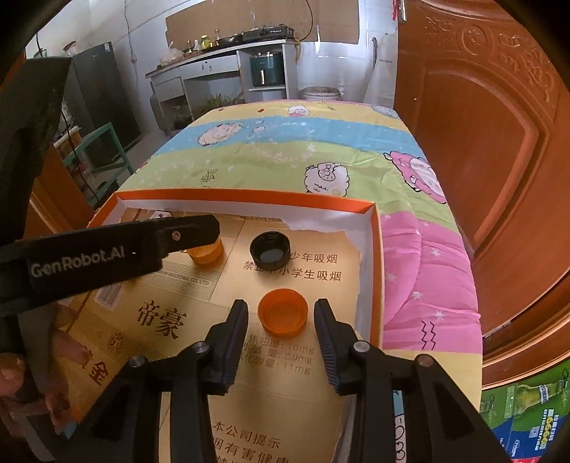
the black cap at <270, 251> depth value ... 17 centimetres.
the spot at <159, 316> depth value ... 14 centimetres.
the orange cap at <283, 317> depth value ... 13 centimetres.
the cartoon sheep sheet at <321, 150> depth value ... 27 centimetres.
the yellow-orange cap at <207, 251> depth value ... 17 centimetres.
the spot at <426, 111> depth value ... 48 centimetres.
